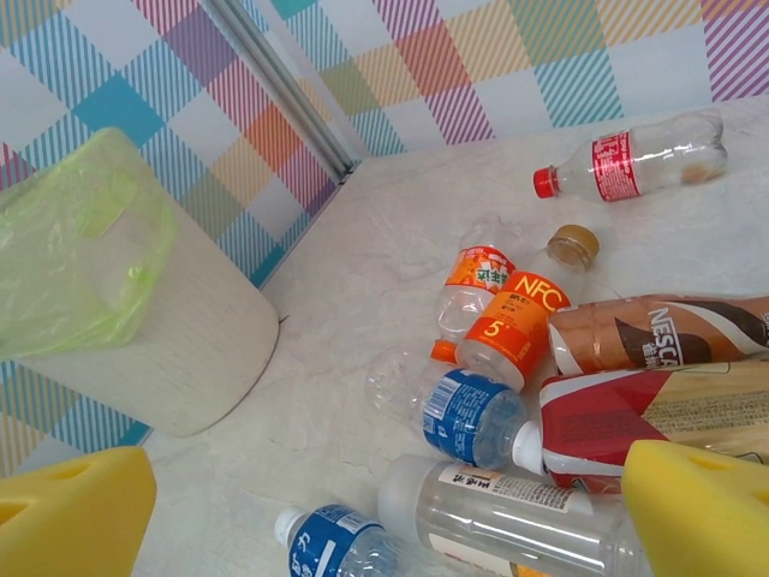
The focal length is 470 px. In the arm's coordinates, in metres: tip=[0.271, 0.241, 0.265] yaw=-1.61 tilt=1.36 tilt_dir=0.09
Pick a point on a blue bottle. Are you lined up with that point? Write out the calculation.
Blue bottle: pixel (474, 415)
Where the gripper would land if lowered vertically: below the image
Offset right in the image ≈ -0.039 m
Offset up in the image ≈ 0.139 m
Image right, in the arm's axes = (cos(yaw), sin(yaw)) = (cos(-1.61), sin(-1.61)) = (-0.039, -0.999)
Image up, in the arm's axes = (-sin(yaw), cos(yaw)) = (0.999, -0.039)
Move = offset right · image right + offset up · image up = -0.039 · (-0.039, -0.999) + 0.139 · (0.999, -0.039) = (0.140, 0.034) m
New position = tip + move = (0.271, 0.241) + (0.140, 0.034) = (0.411, 0.275) m
Distance to move = √(0.140² + 0.034²) = 0.144 m
Lined up (within 0.02 m)? 0.144 ≥ 0.02, so no
